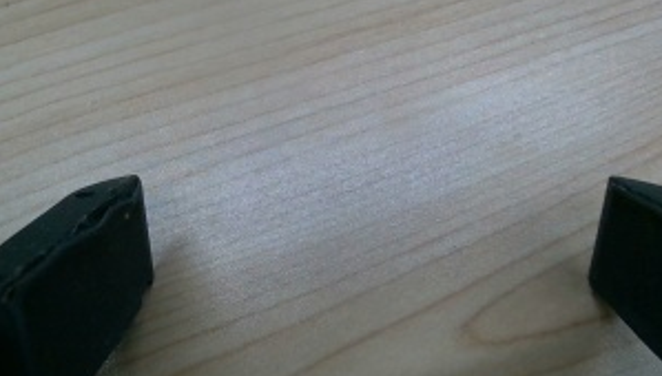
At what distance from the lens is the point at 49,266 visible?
2.41 inches

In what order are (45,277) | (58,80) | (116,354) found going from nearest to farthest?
(45,277) < (116,354) < (58,80)

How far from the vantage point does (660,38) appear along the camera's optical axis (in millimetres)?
127

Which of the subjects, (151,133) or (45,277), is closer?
(45,277)

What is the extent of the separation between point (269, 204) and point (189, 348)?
0.109 ft

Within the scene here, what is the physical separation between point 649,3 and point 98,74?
0.151 m

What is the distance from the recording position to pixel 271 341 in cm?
9.4

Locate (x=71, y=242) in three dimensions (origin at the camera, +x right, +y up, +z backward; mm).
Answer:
(-36, -7, -66)

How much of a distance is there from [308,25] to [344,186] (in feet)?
0.159

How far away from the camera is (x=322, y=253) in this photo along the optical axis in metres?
0.102

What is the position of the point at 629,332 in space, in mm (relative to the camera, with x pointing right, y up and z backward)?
(59, -28, -96)

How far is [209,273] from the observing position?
9.9 cm

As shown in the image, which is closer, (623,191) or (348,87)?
(623,191)

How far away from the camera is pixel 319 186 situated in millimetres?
108

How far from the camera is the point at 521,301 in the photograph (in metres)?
0.098

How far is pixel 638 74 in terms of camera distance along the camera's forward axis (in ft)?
0.402

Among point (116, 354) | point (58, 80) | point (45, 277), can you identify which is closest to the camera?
point (45, 277)

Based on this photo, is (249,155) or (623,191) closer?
(623,191)

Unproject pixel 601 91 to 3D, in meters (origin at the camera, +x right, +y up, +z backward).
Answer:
(0.068, 0.024, -0.120)

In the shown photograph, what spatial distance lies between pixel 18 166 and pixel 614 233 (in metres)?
0.123

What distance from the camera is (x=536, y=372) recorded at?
9.3cm

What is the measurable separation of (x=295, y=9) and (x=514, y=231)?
0.080m
